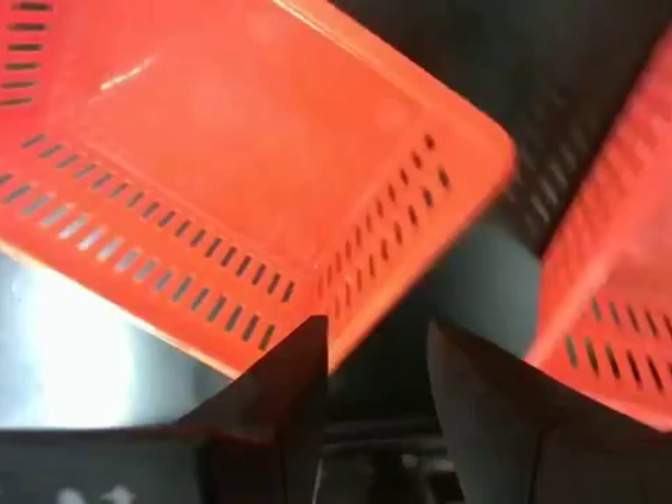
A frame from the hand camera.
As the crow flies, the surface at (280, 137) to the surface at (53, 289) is 18 cm.
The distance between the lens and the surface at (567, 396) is 7 cm.
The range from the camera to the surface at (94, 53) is 21 cm.
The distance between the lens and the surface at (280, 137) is 21 cm.
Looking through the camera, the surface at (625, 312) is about 21 cm away.
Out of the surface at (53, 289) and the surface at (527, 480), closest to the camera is the surface at (527, 480).
